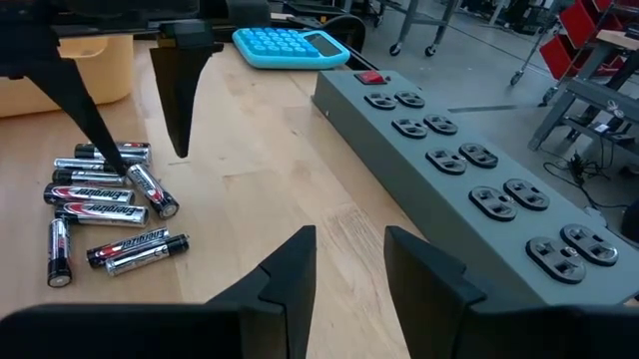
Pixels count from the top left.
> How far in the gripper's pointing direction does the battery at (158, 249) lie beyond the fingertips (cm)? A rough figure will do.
7
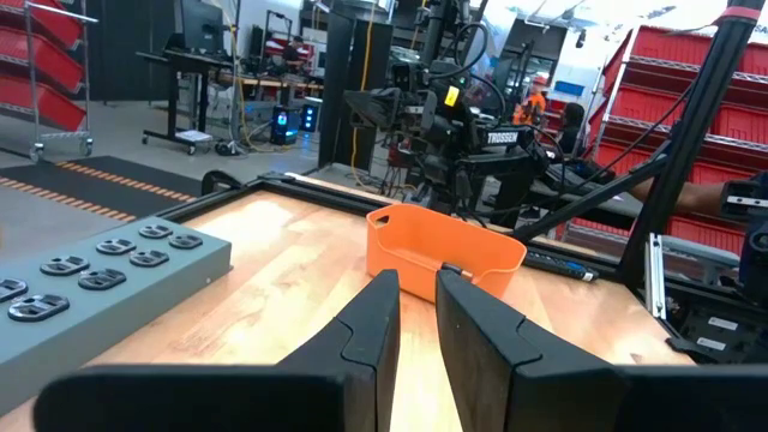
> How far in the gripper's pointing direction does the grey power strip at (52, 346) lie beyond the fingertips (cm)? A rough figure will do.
12
